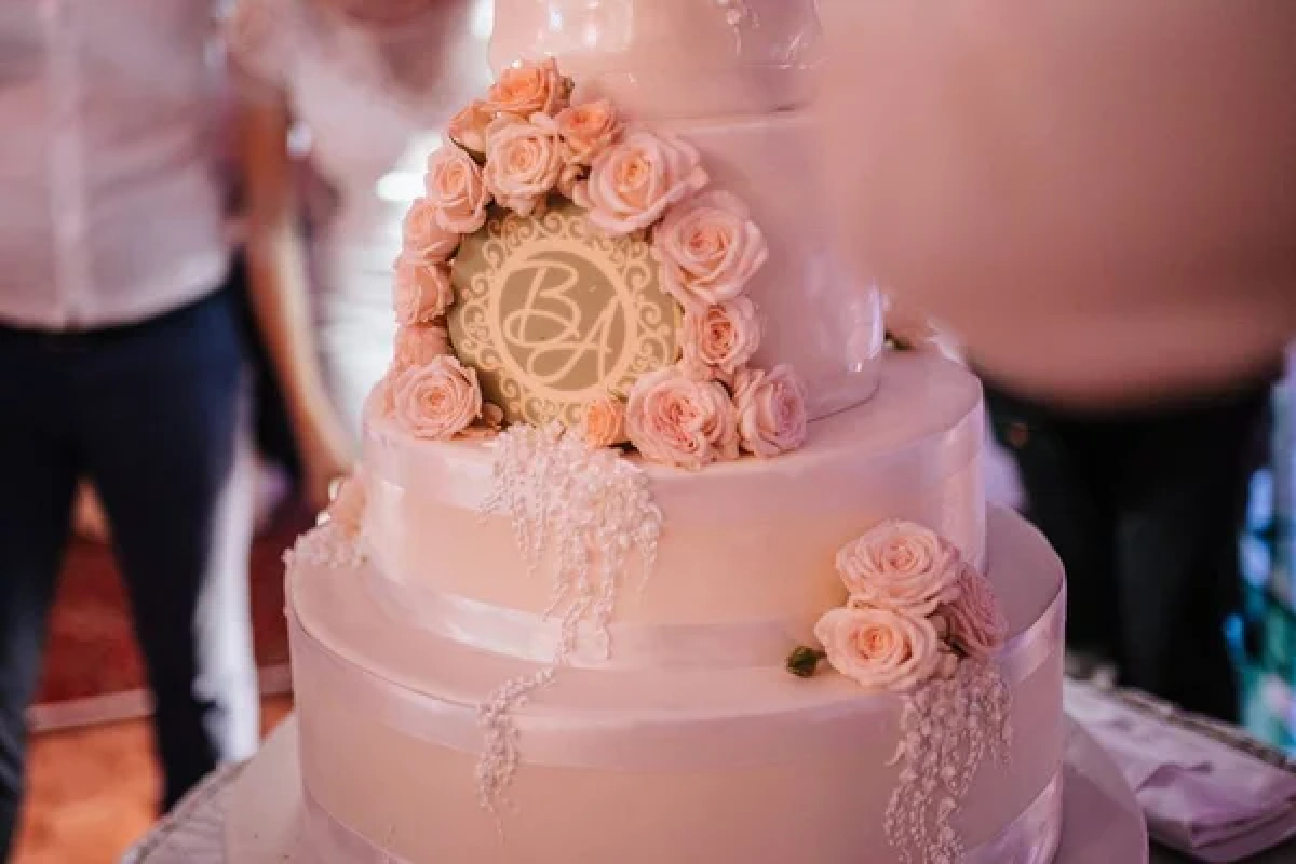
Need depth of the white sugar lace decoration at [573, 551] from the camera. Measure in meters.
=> 0.998
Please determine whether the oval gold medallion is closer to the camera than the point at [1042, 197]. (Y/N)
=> N
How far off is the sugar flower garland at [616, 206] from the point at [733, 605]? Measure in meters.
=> 0.204
